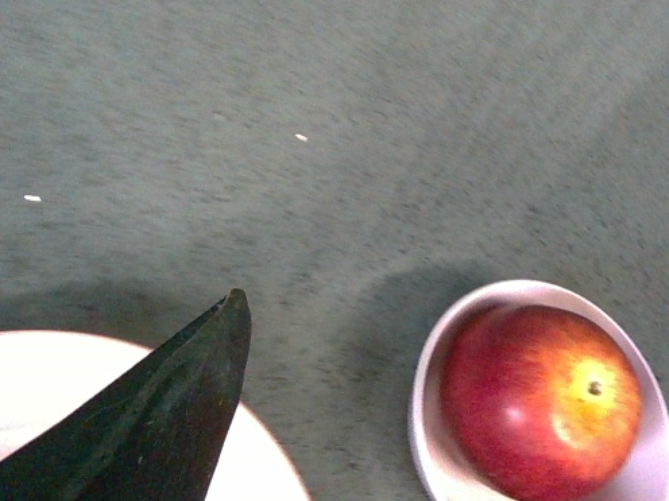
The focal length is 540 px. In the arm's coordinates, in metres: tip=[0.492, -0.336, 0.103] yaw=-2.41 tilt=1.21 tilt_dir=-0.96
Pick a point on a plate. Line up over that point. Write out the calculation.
Plate: at (39, 375)
Going straight down, the gripper lands at: (305, 476)
Offset right in the picture ≈ -0.102 m
Offset up in the picture ≈ 0.023 m
Picture right, in the arm's axes = (cos(yaw), sin(yaw)) = (cos(-2.41), sin(-2.41)) = (-0.744, -0.668)
Picture up, in the arm's axes = (-sin(yaw), cos(yaw)) = (0.668, -0.744)
Move = offset right × picture right + offset up × picture up = -0.102 × (-0.744, -0.668) + 0.023 × (0.668, -0.744) = (0.091, 0.051) m
New position = tip + move = (0.492, -0.336) + (0.091, 0.051) = (0.583, -0.285) m
Distance to move = √(0.091² + 0.051²) = 0.104 m
Lined up before moving (within 0.02 m)? 0.104 ≥ 0.02, so no
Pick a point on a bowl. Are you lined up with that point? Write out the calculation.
Bowl: at (638, 489)
Going straight down, the gripper lands at: (305, 476)
Offset right in the picture ≈ 0.131 m
Offset up in the picture ≈ -0.002 m
Picture right, in the arm's axes = (cos(yaw), sin(yaw)) = (cos(-2.41), sin(-2.41)) = (-0.744, -0.668)
Picture up, in the arm's axes = (-sin(yaw), cos(yaw)) = (0.668, -0.744)
Move = offset right × picture right + offset up × picture up = 0.131 × (-0.744, -0.668) + (-0.002) × (0.668, -0.744) = (-0.099, -0.086) m
New position = tip + move = (0.492, -0.336) + (-0.099, -0.086) = (0.393, -0.422) m
Distance to move = √((-0.099)² + (-0.086)²) = 0.131 m
Lined up (within 0.02 m)? 0.131 ≥ 0.02, so no
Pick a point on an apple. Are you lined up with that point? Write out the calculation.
Apple: at (540, 391)
Going straight down, the gripper lands at: (305, 476)
Offset right in the picture ≈ 0.071 m
Offset up in the picture ≈ 0.022 m
Picture right, in the arm's axes = (cos(yaw), sin(yaw)) = (cos(-2.41), sin(-2.41)) = (-0.744, -0.668)
Picture up, in the arm's axes = (-sin(yaw), cos(yaw)) = (0.668, -0.744)
Move = offset right × picture right + offset up × picture up = 0.071 × (-0.744, -0.668) + 0.022 × (0.668, -0.744) = (-0.038, -0.064) m
New position = tip + move = (0.492, -0.336) + (-0.038, -0.064) = (0.454, -0.400) m
Distance to move = √((-0.038)² + (-0.064)²) = 0.074 m
Lined up (within 0.02 m)? 0.074 ≥ 0.02, so no
